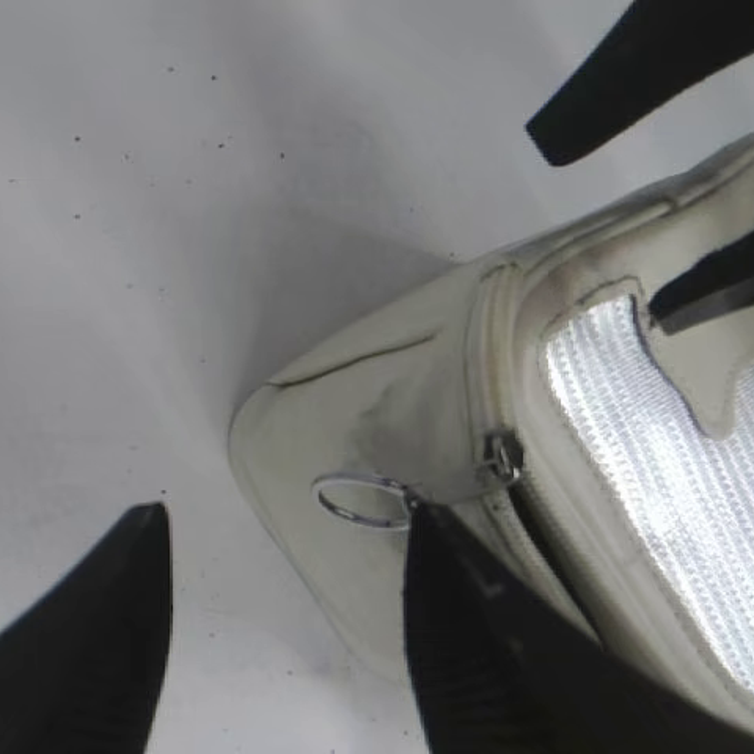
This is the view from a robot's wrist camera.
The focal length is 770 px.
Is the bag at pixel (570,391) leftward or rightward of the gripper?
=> Easy: right.
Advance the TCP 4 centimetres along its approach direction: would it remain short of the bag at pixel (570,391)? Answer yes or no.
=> yes
